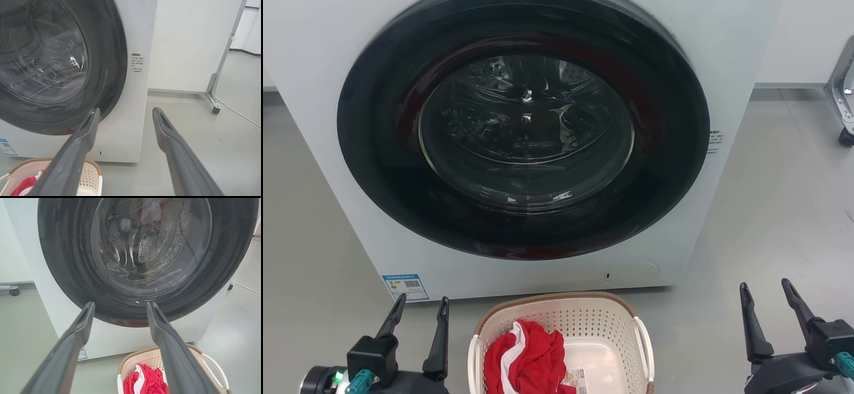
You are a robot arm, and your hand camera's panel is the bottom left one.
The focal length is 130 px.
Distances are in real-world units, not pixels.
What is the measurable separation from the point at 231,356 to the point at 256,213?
596 millimetres

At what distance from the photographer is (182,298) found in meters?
0.414

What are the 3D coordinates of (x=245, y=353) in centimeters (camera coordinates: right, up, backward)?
(55.2, -27.6, -64.8)

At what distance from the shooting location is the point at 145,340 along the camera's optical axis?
541 millimetres

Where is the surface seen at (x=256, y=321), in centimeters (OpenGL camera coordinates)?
(78.6, -15.7, -85.4)

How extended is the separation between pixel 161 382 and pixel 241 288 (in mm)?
1223

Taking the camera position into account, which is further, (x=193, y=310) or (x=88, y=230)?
(x=193, y=310)

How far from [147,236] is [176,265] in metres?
0.127

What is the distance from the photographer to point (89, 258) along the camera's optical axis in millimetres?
314

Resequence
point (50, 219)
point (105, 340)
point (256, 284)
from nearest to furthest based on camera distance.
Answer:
point (50, 219), point (105, 340), point (256, 284)

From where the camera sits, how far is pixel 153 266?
41.3 cm

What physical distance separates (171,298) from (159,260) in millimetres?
116

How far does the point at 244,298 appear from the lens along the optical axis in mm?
1069

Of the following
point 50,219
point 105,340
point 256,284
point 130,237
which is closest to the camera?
point 50,219

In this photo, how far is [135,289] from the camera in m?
0.407

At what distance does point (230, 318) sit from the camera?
2.805ft

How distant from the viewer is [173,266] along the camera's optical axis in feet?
1.371

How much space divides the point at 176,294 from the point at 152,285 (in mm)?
75

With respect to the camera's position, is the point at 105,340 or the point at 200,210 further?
the point at 105,340

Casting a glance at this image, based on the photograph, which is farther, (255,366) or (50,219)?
(255,366)

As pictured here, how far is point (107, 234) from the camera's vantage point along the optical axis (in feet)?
1.057

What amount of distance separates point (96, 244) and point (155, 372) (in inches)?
17.02

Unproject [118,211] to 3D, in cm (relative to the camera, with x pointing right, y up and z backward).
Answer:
(-2.6, 18.6, -29.9)
